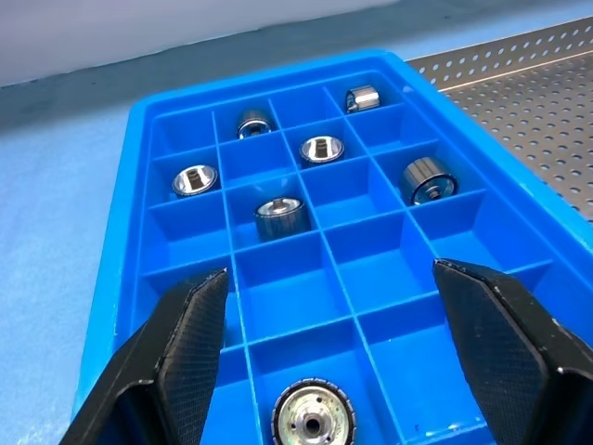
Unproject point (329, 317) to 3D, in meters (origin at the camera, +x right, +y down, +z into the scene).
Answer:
(0.019, 0.054, 0.207)

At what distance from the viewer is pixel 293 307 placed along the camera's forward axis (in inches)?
8.40

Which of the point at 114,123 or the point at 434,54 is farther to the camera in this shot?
the point at 114,123

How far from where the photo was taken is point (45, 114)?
1.485ft

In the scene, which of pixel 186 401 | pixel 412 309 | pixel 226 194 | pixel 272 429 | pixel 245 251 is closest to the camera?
pixel 186 401

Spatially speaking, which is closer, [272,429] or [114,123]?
[272,429]

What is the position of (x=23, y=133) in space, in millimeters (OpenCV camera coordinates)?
(-325, -106, 429)

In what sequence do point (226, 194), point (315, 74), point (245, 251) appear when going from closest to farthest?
1. point (245, 251)
2. point (226, 194)
3. point (315, 74)

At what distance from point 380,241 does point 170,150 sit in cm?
20.4

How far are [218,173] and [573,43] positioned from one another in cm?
40.4

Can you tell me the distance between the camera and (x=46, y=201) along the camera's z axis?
12.88 inches

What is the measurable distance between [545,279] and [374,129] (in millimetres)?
172

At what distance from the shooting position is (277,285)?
0.225 m

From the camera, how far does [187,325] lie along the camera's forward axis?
0.073 metres

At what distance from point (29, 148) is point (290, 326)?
0.383 meters

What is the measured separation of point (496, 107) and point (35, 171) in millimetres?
459

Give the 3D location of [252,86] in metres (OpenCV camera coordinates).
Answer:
(-0.038, -0.119, 0.319)

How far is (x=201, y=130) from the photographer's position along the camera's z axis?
323 mm

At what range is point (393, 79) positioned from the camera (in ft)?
0.995

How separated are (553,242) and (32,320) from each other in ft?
1.011

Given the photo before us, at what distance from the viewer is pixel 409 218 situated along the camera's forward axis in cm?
20.8

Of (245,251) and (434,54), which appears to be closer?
(245,251)

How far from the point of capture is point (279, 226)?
23.2 centimetres
